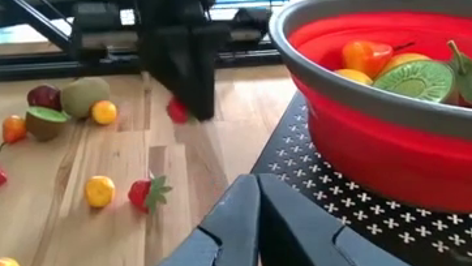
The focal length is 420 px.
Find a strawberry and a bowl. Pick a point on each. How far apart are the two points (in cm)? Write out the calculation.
Strawberry: at (149, 189), depth ≈ 41.9 cm
Bowl: at (453, 159), depth ≈ 18.3 cm
Offset in the image plane ≈ 18.1 cm
Depth offset = 41.9 - 18.3 = 23.6 cm
Total distance = √(offset in the image plane² + depth offset²) = √(18.1² + 23.6²) = 29.7 cm
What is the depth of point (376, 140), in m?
0.198
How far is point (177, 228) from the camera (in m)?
0.406
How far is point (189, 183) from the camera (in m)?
0.466
